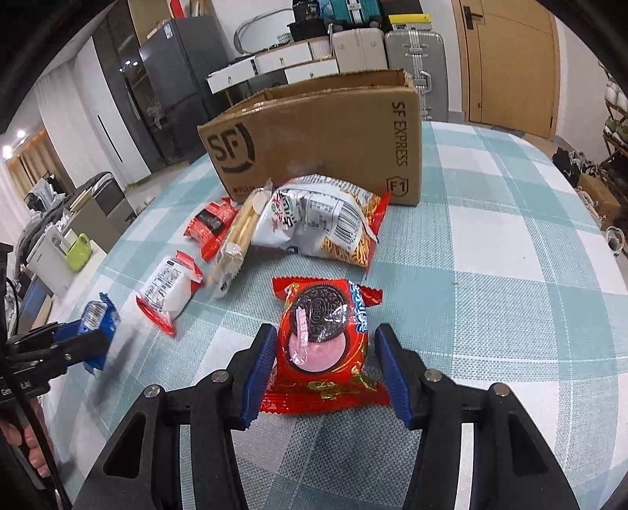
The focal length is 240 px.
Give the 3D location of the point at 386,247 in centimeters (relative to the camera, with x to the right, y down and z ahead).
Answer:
(5.1, -1.9, 19.6)

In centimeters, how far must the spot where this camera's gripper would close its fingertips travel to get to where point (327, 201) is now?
9.2

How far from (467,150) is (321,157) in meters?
0.24

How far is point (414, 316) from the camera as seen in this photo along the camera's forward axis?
0.15 m

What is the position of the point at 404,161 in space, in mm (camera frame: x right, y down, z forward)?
(69, -96, 188)

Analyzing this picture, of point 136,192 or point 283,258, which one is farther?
point 136,192

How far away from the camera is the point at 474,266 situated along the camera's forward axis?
0.543ft

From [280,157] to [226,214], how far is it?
0.259 ft

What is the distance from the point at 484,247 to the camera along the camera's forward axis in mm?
174

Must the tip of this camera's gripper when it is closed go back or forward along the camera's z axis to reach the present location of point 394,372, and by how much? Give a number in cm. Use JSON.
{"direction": "back", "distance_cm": 4.4}

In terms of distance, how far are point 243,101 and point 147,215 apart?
0.30 m

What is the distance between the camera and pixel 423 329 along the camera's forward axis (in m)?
0.15

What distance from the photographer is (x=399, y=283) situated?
172mm

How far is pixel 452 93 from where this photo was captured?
1.46 metres

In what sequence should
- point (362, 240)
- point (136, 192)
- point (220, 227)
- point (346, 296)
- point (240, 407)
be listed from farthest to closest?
1. point (136, 192)
2. point (220, 227)
3. point (362, 240)
4. point (346, 296)
5. point (240, 407)

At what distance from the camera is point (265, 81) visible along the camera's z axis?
1499mm

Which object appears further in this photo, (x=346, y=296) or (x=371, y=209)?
(x=371, y=209)

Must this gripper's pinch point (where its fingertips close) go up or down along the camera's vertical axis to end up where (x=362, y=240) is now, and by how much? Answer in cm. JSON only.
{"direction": "up", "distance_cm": 5.7}

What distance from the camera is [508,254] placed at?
6.46 inches

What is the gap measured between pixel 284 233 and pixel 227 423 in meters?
0.14

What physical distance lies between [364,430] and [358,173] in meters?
0.20

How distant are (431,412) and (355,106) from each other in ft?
0.66

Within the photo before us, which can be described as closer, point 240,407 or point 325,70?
point 240,407

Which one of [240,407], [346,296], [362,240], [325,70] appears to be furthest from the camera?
[325,70]

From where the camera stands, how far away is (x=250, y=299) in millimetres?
189

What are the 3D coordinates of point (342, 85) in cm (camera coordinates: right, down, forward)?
(2.4, -26.1, 26.5)

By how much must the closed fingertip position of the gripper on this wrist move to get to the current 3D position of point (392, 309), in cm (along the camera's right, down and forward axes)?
(4.5, -1.0, 3.0)
